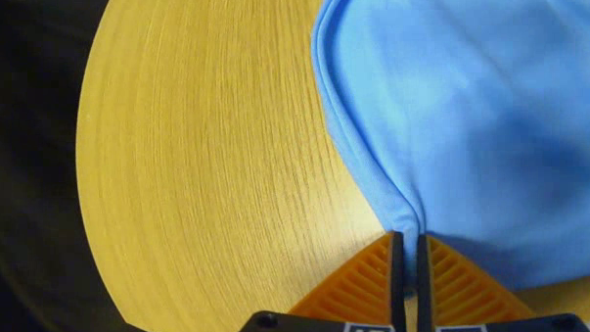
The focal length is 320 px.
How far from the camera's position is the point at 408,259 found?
0.14m

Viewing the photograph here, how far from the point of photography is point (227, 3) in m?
0.22

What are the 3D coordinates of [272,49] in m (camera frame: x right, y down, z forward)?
(-0.018, -0.081, 0.188)

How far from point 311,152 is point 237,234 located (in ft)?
0.24

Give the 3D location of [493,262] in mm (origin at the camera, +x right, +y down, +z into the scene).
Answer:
(85, 56, 118)

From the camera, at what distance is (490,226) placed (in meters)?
0.12

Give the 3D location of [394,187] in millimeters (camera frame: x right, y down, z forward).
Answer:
(46, 12, 141)

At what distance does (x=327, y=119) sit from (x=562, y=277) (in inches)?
5.99

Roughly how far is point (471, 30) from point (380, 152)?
0.09m

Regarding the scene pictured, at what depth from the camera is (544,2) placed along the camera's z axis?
0.346ft

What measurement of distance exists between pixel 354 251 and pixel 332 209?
2.7cm

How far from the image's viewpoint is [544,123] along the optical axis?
0.352 ft

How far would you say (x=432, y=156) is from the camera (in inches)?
5.26

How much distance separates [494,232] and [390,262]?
5.1 centimetres

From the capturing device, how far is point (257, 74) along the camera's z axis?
18.9 cm

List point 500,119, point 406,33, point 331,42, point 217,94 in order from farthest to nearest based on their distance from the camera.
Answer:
point 217,94 > point 331,42 > point 406,33 > point 500,119

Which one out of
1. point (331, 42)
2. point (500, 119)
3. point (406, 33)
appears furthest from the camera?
point (331, 42)

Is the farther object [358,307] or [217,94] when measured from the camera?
[217,94]

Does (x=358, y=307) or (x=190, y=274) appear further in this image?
(x=190, y=274)

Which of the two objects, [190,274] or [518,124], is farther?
[190,274]

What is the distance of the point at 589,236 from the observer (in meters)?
0.10

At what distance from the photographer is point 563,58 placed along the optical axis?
0.10 metres

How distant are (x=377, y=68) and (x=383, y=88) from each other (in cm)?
1.4
